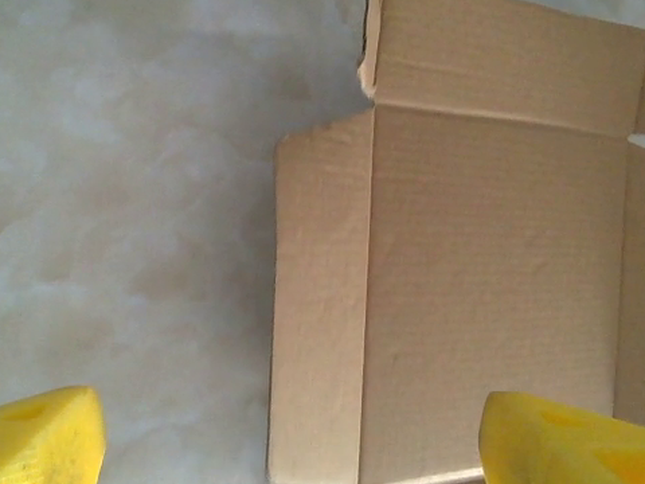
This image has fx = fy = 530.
Is the gap between the camera and the point at (32, 313) smaller than 10 cm?
no
How far is the point at (445, 31) from me, looking through this camera? I need it in centimetres.
The distance from the camera to the point at (445, 31) is 20.4 cm.
Does the camera see the point at (7, 81) from a shorter distance than the point at (625, 131)?
yes
Estimate depth: the point at (262, 24). I need it in centimetres.
Looking through the camera, the point at (262, 24) is about 23.6 cm away.
Work out how far the point at (503, 28) is from the camera's viewpoint. I need it in centimetres.
The depth of the point at (503, 28) is 21.5 cm.
From where this photo was taken, how far away is the point at (147, 66)? I need it in centimetres.
In camera coordinates, the point at (147, 66) has a depth of 21.6 cm.
